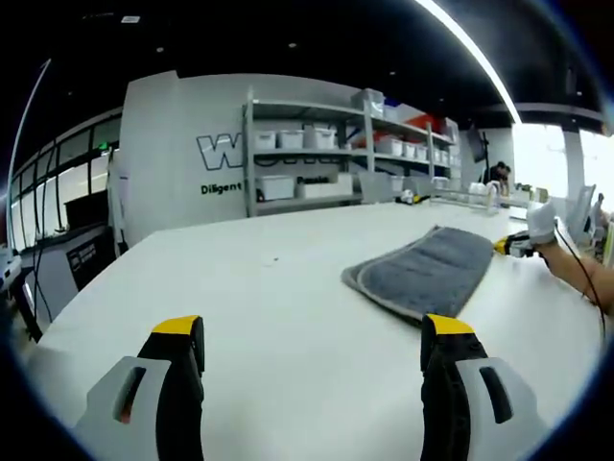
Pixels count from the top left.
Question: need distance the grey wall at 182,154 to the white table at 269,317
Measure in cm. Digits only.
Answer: 259

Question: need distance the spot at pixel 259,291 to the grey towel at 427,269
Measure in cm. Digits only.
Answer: 25

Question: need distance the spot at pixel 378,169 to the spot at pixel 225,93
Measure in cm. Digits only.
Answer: 276

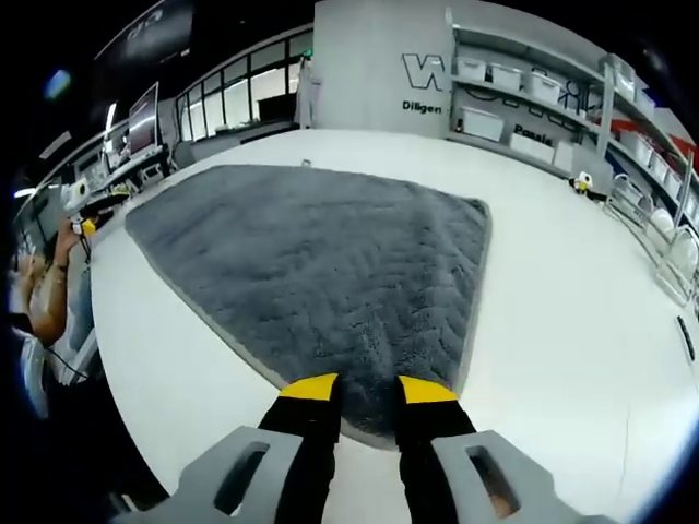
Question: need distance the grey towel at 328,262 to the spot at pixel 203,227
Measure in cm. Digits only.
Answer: 20

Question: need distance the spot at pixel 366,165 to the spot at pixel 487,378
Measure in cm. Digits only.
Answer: 43

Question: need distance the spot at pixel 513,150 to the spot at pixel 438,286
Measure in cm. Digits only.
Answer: 221

